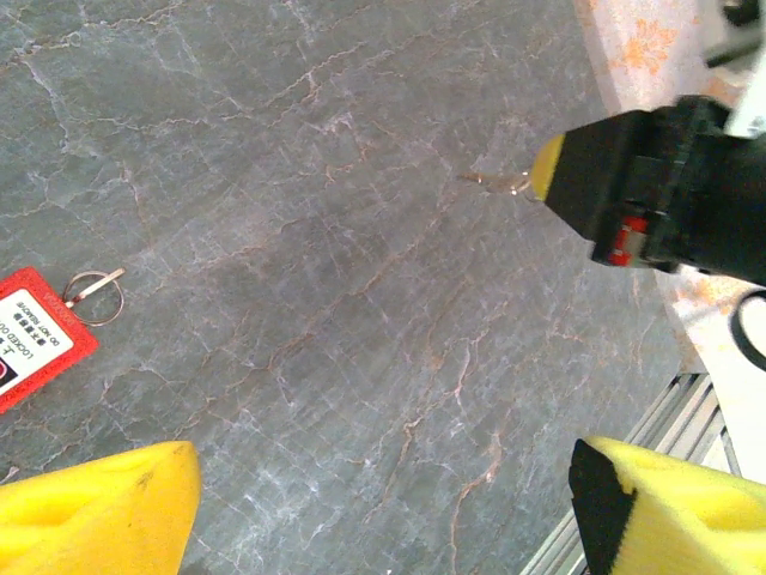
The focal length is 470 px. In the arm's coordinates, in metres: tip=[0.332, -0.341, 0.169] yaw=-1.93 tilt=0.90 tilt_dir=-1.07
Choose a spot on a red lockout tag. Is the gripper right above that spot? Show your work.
Red lockout tag: at (43, 338)
Spot straight below the gripper: (173, 417)
Error right in the image ≈ -0.052 m
Error up in the image ≈ 0.032 m
Image right, in the arm's axes = (cos(yaw), sin(yaw)) = (cos(-1.93), sin(-1.93)) = (-0.352, -0.936)
Image up, in the arm's axes = (-sin(yaw), cos(yaw)) = (0.936, -0.352)
Move = error right * image right + error up * image up = -0.052 * (-0.352, -0.936) + 0.032 * (0.936, -0.352) = (0.048, 0.037) m
New position = tip + move = (0.332, -0.341) + (0.048, 0.037) = (0.380, -0.304) m
Distance to move = sqrt(0.048^2 + 0.037^2) = 0.061 m
Lined up (within 0.02 m)? 0.061 >= 0.02, so no
